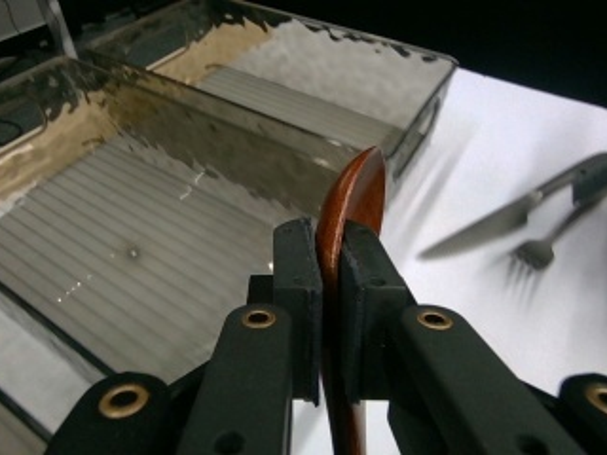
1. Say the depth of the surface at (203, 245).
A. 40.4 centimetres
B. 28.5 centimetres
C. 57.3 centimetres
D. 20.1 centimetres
B
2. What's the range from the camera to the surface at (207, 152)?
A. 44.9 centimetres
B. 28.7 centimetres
B
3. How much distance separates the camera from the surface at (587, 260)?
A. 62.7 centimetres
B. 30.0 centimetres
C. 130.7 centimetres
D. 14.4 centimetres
B
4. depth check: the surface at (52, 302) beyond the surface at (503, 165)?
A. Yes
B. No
B
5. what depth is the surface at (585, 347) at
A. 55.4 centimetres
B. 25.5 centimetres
B
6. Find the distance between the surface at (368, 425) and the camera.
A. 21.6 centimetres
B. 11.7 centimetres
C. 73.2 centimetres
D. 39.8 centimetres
A
